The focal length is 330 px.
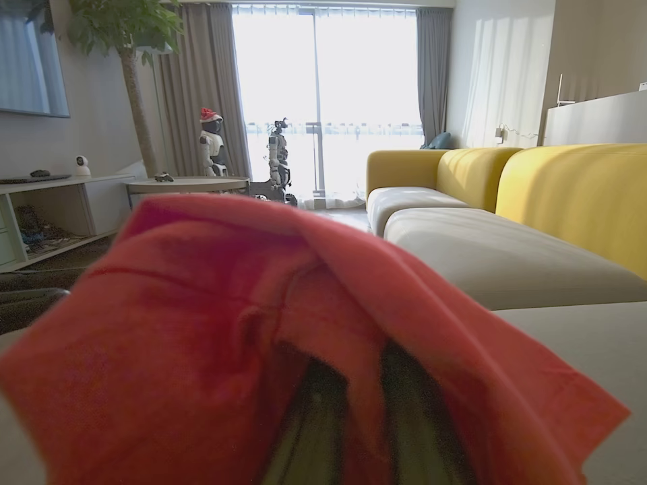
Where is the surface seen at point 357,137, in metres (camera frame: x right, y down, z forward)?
(0.407, -1.250, 3.952)

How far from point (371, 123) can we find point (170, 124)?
2162mm

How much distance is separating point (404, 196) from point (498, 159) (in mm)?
614

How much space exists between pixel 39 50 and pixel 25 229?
3.564ft

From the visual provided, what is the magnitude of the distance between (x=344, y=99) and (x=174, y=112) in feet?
5.974

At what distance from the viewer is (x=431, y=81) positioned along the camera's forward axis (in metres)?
3.713

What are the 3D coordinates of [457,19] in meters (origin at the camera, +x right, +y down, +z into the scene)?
(1.439, -2.404, 3.418)

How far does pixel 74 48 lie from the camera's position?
97.37 inches

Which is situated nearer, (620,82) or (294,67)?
(620,82)

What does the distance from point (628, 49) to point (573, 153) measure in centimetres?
95.4

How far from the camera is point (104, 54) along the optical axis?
2636 mm

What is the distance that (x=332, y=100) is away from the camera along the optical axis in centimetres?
388.0

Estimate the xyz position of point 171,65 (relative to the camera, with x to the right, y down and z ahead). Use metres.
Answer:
(-1.539, -1.815, 3.594)

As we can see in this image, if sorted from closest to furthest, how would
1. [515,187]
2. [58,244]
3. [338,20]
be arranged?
[515,187] < [58,244] < [338,20]

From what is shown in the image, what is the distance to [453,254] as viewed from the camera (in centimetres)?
92.3

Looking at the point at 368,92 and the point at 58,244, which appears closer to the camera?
the point at 58,244

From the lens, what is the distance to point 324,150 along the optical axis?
400.2 centimetres

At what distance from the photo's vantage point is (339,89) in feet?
12.626

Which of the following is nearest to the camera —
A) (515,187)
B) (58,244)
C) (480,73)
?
(515,187)

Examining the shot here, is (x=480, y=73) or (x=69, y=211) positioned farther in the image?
(x=480, y=73)

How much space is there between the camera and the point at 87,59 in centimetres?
259.3

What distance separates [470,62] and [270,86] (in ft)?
7.032

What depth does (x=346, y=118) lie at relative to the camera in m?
3.915
